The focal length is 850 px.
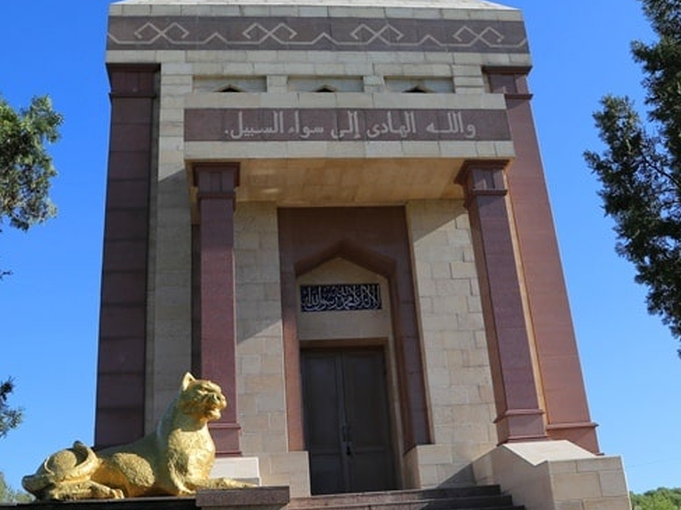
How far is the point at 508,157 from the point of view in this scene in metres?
12.0

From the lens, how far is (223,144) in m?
11.6

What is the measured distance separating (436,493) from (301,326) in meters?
3.64

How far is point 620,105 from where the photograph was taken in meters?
7.49

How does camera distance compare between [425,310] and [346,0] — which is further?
[346,0]

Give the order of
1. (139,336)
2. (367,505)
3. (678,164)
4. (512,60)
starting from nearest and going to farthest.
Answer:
(678,164) < (367,505) < (139,336) < (512,60)

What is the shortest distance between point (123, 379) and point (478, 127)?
239 inches

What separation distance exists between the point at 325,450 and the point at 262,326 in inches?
81.9

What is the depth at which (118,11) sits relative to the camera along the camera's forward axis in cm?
1401

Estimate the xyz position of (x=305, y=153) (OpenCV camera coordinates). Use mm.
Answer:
(-481, -1408, 11745)

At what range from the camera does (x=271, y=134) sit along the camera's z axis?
1178cm

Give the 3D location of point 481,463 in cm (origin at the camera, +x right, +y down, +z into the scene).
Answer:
(189, 278, 1135)

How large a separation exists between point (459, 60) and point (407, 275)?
3.89m

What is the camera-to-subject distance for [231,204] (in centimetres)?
1149

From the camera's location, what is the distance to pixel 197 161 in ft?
37.7

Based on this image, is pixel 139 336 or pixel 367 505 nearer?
pixel 367 505

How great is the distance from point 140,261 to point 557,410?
6.40 metres

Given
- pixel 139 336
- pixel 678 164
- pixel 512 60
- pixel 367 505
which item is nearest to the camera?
pixel 678 164

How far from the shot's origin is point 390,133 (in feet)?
39.4

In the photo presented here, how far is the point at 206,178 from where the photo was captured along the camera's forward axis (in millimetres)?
11546

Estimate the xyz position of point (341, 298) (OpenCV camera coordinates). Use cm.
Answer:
(2, 68, 1330)

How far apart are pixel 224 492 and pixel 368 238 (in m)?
6.81

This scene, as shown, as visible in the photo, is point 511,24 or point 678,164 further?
point 511,24
